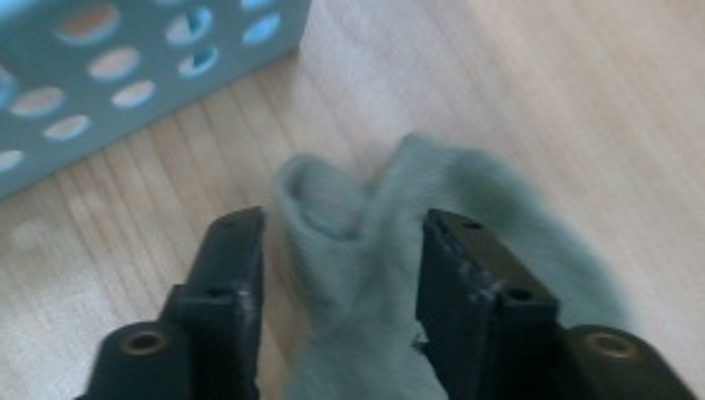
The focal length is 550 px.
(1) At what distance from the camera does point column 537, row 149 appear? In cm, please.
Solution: I'd estimate 14.5 cm.
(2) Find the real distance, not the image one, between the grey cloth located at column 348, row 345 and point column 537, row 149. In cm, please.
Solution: My estimate is 7.4 cm.
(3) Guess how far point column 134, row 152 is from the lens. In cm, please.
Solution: Depth: 12.9 cm.
